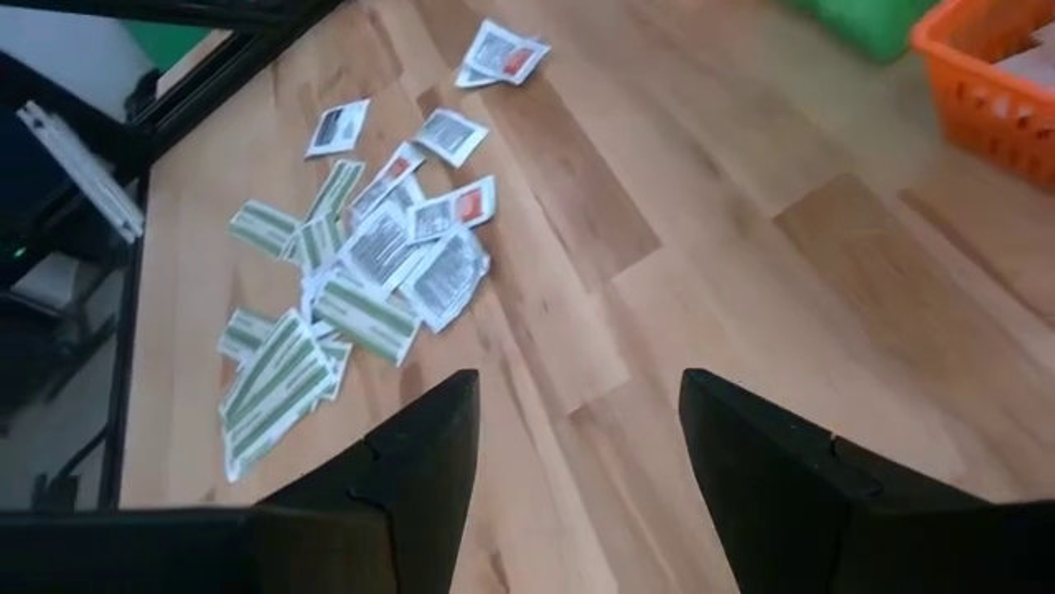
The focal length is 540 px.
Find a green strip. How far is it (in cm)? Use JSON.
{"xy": [404, 327], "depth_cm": 31.1}
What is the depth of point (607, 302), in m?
0.258
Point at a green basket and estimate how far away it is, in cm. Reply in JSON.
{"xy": [874, 23], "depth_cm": 21.9}
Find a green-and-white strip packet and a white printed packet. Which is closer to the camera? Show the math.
Green-and-white strip packet: pixel (261, 225), depth ≈ 43.0 cm
White printed packet: pixel (452, 134), depth ≈ 35.8 cm
Compare the depths: 35.8 < 43.0
Answer: white printed packet
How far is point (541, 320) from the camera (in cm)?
27.1
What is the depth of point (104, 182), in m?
0.530
